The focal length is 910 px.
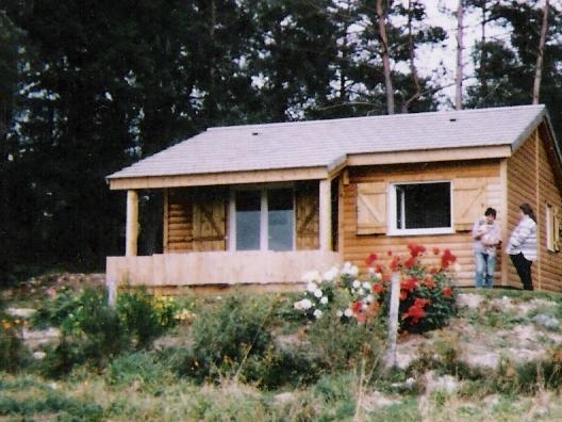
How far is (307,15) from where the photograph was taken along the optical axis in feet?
115

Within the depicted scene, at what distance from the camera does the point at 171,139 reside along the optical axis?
3228cm

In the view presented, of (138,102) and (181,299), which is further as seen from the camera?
(138,102)

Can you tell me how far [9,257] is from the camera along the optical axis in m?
28.1

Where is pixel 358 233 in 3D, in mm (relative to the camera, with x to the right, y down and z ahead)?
(1617, 480, 19095)

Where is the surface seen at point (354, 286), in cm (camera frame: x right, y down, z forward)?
(106, 108, 1306)

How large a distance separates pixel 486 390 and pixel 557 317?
4.97 m

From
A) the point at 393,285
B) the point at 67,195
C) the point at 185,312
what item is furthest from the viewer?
the point at 67,195

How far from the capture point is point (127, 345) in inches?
458

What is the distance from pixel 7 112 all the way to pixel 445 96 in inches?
710

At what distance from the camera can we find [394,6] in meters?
35.2

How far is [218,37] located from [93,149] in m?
7.20

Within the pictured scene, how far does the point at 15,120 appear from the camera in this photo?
1252 inches

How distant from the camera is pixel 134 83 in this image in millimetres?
32122

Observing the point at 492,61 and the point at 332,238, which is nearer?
the point at 332,238

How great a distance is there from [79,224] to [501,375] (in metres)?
24.8

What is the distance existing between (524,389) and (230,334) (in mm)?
3498

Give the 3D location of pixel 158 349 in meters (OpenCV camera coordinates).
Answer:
(-1.60, 1.79, 11.84)

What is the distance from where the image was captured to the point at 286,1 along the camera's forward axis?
33625 millimetres

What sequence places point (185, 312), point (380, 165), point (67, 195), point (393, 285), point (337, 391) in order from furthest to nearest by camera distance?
point (67, 195)
point (380, 165)
point (185, 312)
point (393, 285)
point (337, 391)

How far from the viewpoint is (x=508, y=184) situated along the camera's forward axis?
1880 centimetres

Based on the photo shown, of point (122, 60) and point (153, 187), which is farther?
point (122, 60)

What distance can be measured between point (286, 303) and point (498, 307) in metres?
3.35
